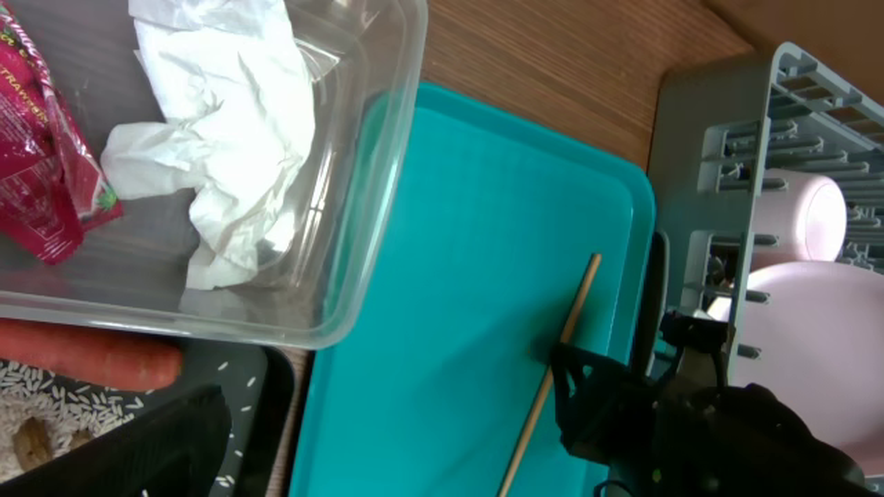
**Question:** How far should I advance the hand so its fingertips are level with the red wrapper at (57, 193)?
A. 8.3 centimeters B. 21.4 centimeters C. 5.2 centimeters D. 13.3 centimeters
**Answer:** D. 13.3 centimeters

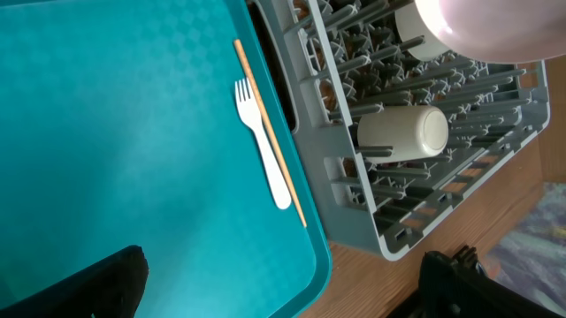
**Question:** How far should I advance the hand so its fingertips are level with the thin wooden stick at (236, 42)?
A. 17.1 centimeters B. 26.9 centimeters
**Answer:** B. 26.9 centimeters

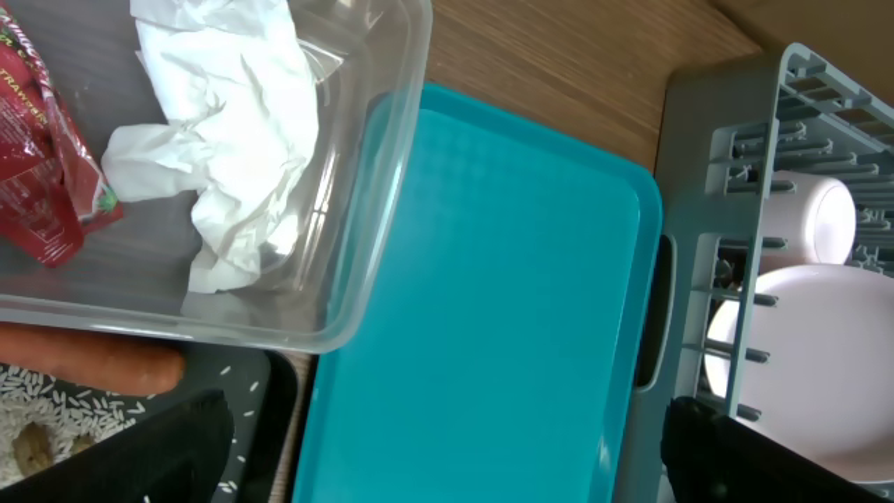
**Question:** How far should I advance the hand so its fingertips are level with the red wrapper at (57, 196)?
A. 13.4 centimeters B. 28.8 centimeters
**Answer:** A. 13.4 centimeters

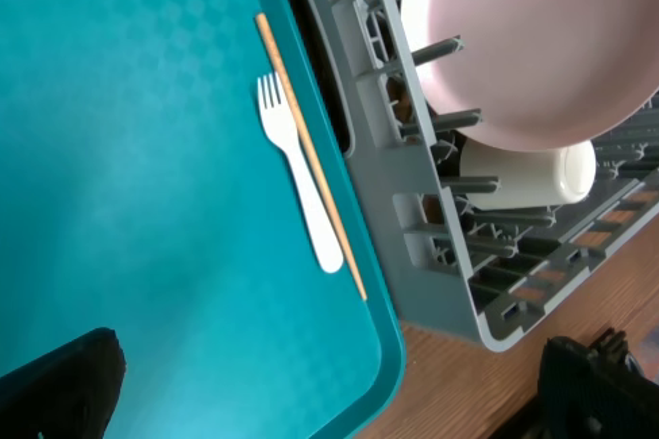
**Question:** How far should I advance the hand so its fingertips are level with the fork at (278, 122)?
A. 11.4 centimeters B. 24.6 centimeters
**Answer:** B. 24.6 centimeters

